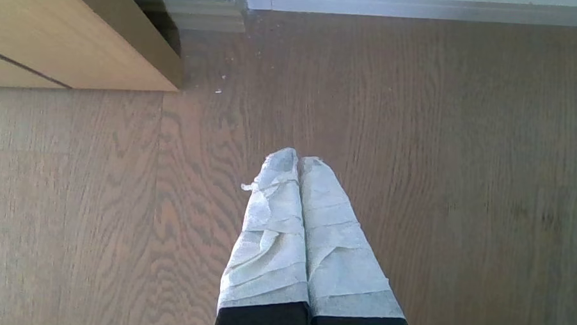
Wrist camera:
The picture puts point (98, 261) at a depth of 574 millimeters.
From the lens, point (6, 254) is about 571 millimeters away.
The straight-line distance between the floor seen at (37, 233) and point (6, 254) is 58 millimeters.
